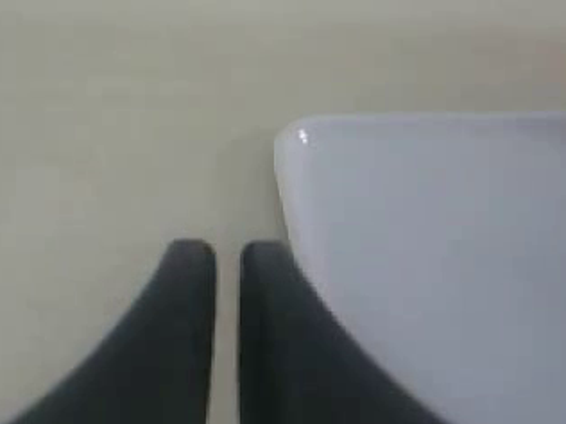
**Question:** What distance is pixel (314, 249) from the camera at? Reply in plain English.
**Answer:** Looking through the camera, pixel (314, 249) is about 39.3 cm away.

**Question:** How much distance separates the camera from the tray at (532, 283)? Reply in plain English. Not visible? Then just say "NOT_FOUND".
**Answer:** Measured from the camera, the tray at (532, 283) is 38.7 cm away.

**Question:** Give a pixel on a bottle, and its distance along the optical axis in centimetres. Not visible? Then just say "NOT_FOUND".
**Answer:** NOT_FOUND

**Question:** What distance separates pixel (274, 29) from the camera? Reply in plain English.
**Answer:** The distance from the camera to pixel (274, 29) is 54.2 cm.

